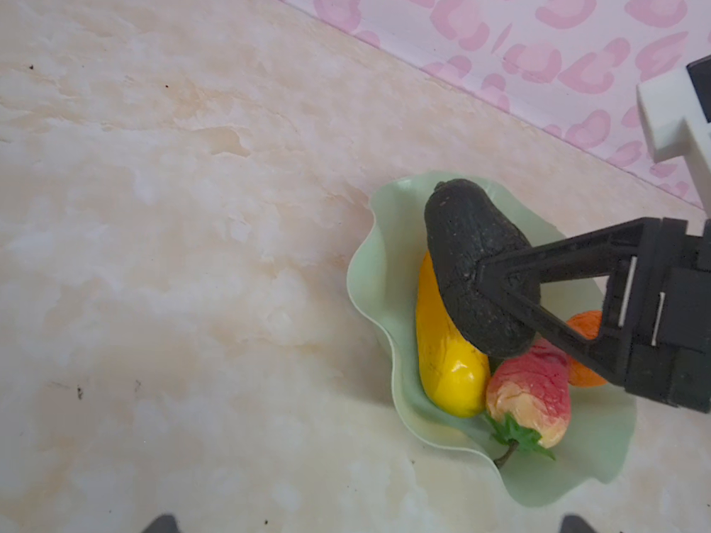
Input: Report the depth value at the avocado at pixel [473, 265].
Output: About 25.7cm.
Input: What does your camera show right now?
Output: A black gripper holds a dark avocado-like fruit at a pale green bowl of colourful fruit-like items on a cream marbled surface.
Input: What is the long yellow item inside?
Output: The long yellow item is in the pale green wavy-edged bowl.
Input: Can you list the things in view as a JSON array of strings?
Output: ["pale green wavy-edged bowl", "dark avocado-like fruit", "long yellow fruit", "red and cream fruit with green leaves", "orange fruit", "black gripper", "marbled surface", "pink heart-patterned covering"]
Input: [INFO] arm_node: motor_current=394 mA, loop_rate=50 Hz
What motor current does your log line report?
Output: The log line reports a motor current of 394 mA.
